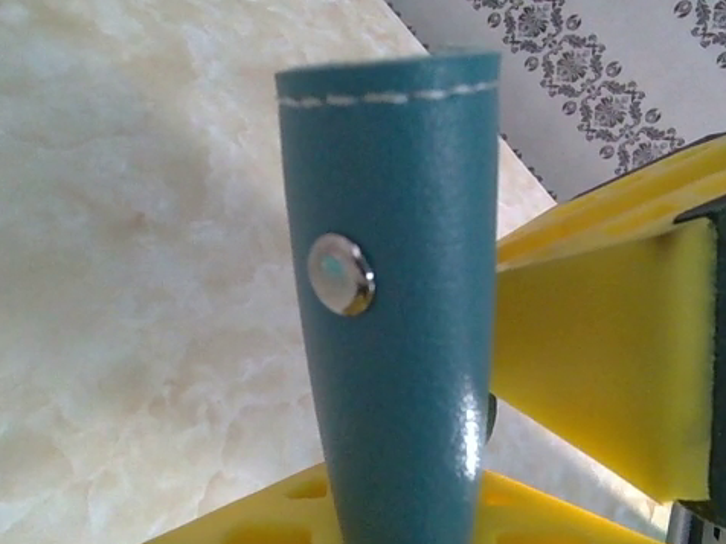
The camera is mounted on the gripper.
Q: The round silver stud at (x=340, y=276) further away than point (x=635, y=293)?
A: no
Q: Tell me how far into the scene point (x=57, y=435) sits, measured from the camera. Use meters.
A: Looks like 0.224 m.
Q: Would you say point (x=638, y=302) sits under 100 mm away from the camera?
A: yes
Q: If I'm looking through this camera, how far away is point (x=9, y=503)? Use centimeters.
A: About 20.5 cm from the camera.
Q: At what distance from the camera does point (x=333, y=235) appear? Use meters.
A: I'd estimate 0.044 m.
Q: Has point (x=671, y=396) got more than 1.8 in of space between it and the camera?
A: yes
